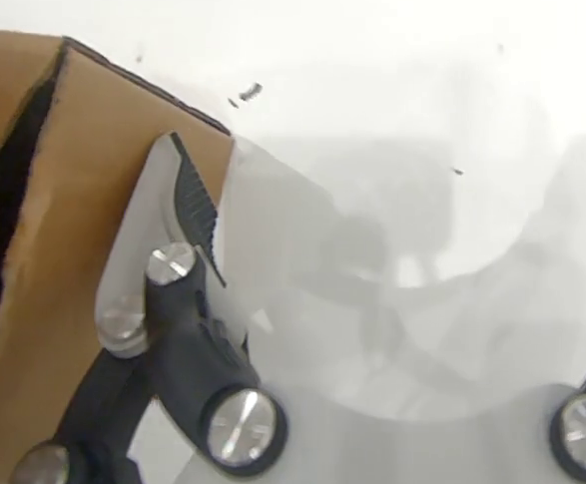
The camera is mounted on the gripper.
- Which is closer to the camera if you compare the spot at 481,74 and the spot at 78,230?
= spot at 78,230
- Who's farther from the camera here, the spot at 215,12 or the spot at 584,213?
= spot at 215,12
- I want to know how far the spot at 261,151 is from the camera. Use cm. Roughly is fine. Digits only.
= 17
